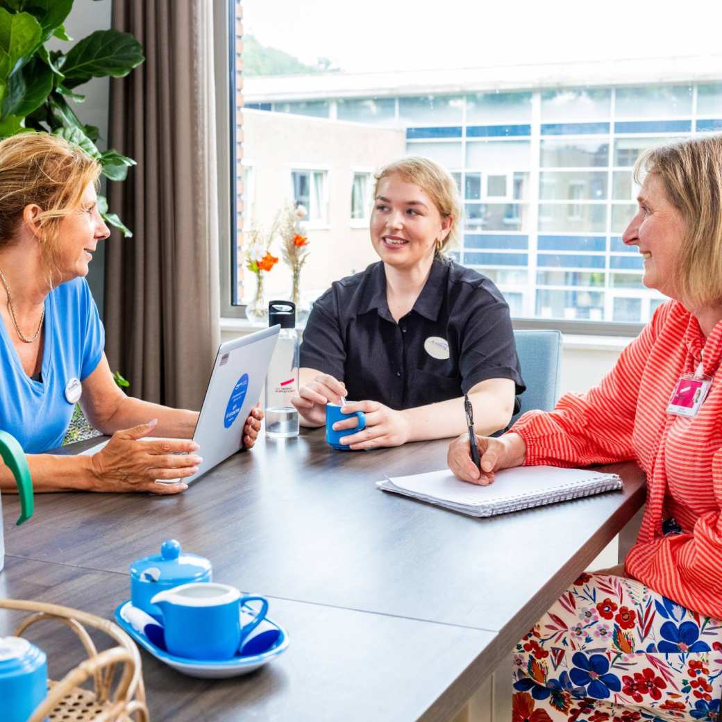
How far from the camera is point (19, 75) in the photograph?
3213 mm

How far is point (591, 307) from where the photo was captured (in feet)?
11.6

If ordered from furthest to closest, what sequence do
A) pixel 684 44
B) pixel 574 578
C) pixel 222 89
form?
1. pixel 222 89
2. pixel 684 44
3. pixel 574 578

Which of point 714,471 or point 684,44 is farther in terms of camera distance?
point 684,44

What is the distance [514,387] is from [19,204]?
113cm

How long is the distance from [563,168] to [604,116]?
233mm

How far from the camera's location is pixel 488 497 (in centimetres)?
151

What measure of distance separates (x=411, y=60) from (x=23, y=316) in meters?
2.33

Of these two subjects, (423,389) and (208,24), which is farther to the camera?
(208,24)

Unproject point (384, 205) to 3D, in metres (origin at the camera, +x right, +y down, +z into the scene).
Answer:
(0.06, -0.39, 2.37)

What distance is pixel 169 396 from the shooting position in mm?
3799

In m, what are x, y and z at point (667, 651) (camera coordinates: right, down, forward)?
(0.46, 0.43, 1.41)

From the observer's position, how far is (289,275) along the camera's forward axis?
155 inches

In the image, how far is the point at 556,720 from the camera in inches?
57.9

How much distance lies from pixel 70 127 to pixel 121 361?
3.20 ft

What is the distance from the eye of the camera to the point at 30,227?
1.85m

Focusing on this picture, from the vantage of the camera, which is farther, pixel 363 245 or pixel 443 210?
pixel 363 245

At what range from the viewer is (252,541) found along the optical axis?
131cm

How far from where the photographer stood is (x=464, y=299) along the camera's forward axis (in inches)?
89.7

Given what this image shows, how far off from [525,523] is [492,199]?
2.42 metres

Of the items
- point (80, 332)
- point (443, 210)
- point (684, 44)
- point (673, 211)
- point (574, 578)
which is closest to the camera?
point (574, 578)

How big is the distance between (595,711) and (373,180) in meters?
1.52

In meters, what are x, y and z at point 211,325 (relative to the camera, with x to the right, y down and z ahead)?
(-0.59, -0.14, 3.71)
